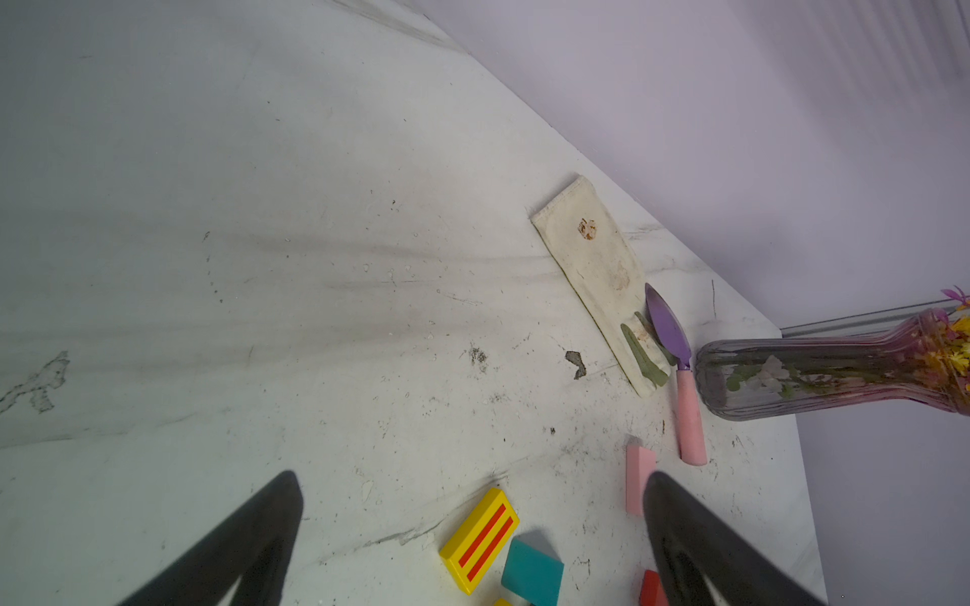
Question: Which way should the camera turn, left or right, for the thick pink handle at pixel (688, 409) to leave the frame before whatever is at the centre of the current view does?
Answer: left

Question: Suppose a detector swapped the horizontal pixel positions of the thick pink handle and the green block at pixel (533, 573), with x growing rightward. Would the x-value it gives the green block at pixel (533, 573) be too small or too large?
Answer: too large

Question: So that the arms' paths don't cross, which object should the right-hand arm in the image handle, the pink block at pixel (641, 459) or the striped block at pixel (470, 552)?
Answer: the pink block

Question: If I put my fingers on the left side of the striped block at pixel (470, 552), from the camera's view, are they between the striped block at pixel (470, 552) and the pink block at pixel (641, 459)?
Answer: no

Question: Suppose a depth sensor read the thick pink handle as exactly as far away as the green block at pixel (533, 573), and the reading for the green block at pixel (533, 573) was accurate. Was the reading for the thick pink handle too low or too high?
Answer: too low

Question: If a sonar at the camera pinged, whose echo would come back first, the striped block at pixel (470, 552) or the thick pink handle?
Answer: the striped block

